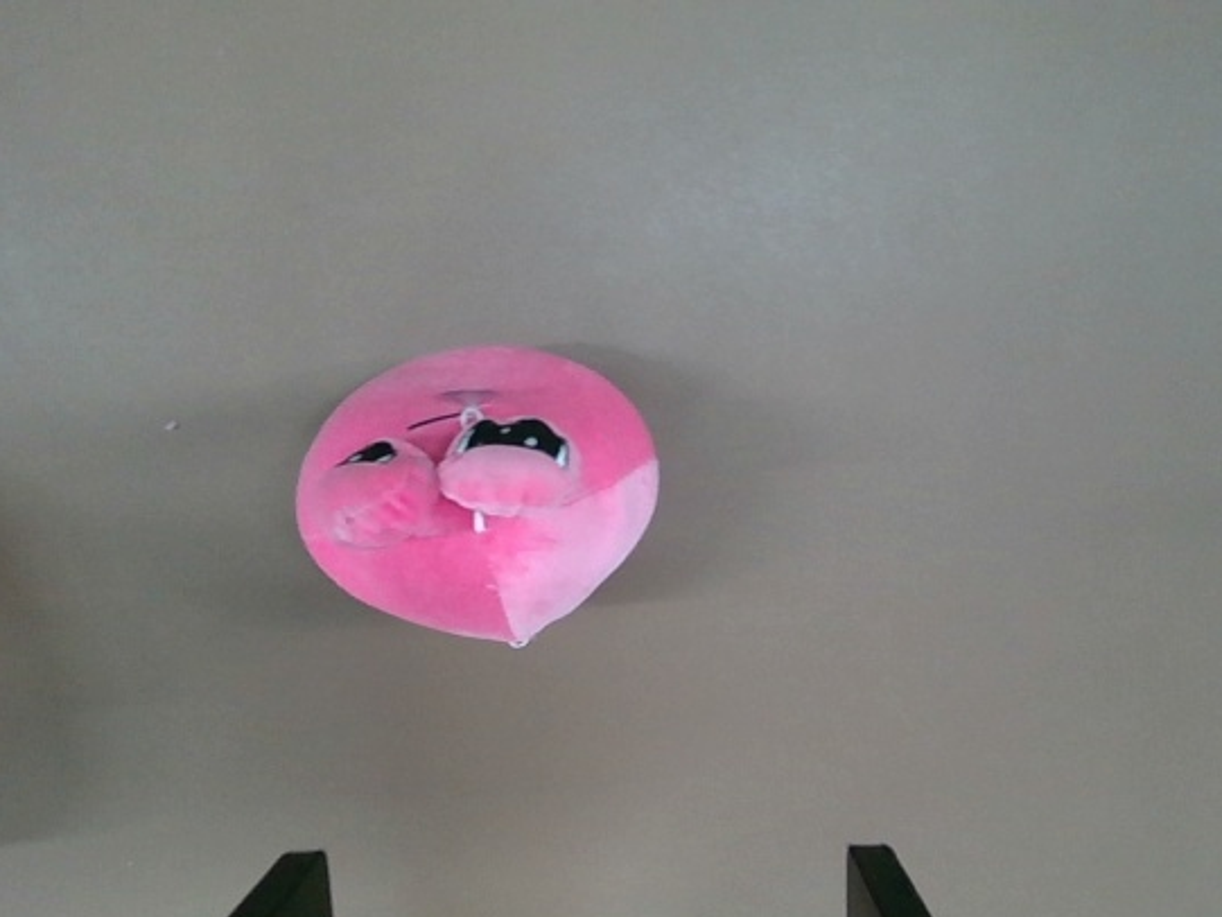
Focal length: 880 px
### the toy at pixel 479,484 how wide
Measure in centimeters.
16.8 centimeters.

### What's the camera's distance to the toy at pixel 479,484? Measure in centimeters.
35.2 centimeters.

